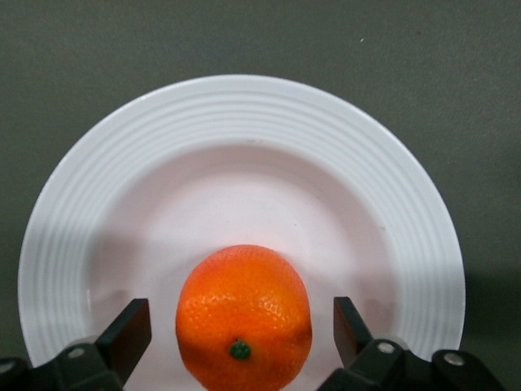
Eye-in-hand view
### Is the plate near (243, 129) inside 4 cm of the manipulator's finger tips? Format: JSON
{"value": false}

